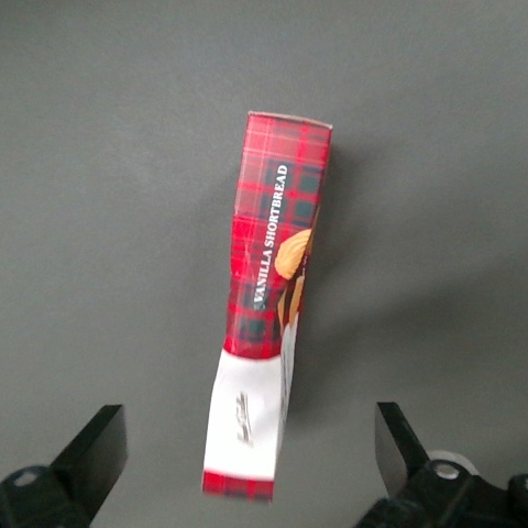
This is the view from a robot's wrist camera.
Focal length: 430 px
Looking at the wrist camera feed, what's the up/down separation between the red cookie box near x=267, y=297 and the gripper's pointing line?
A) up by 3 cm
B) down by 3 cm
A)

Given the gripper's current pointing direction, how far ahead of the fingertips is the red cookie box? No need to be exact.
5 cm

